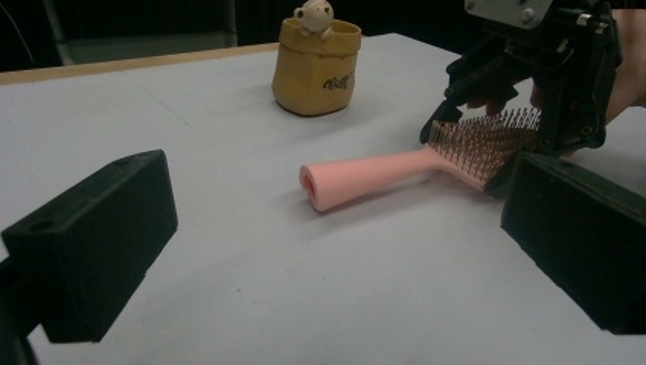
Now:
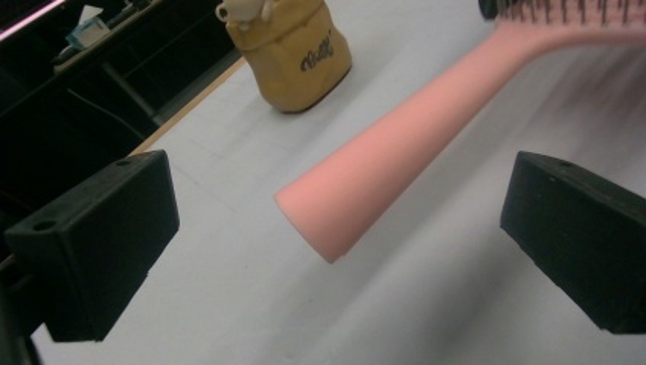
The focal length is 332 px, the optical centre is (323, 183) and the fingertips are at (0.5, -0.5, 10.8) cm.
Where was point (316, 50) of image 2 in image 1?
[338, 79]
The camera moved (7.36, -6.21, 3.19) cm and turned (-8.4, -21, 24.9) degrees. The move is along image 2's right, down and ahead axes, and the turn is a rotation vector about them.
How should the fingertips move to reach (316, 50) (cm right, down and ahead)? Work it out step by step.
Same point in image 1: (338, 79)
Lens distortion: small
With the camera's turn undone = (338, 79) rotated by (8.4, 21, -24.9) degrees = (404, -9)
Disparity in x = 404 − 316 = 88 px
Pixels from centre = 404 − 323 = 81 px
Depth = (focal length × move right − pixels from centre × move ahead) / disparity = (332 × 7.36 − 81 × 3.19) / 88 = (2443.52 − 258.39) / 88 = 2185.13 / 88 = 24.8 cm
Right of the camera = (x − centre x) × depth / focal length = (316 − 323) × 24.8 / 332 = -0.5 cm
Down from the camera = (y − centre y) × depth / focal length = (50 − 183) × 24.8 / 332 = -9.9 cm
Offset = (right, down, depth) − fingertips = (-0.5, -9.9, 24.8) − (0.5, -0.5, 10.8) = (-1.0, -9.4, 14.0) cm
Between the fingers? no
